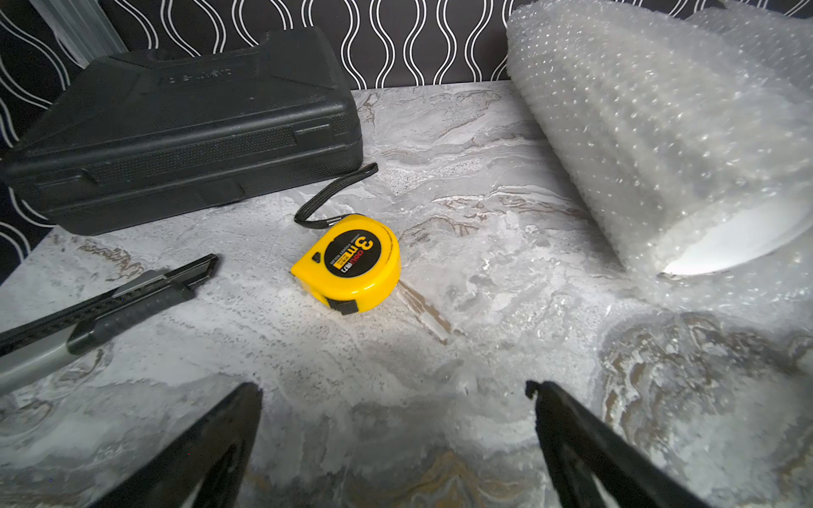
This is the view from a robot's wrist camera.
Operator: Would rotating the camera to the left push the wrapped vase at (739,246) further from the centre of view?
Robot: yes
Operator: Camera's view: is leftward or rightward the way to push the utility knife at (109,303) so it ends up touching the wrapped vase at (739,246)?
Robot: rightward
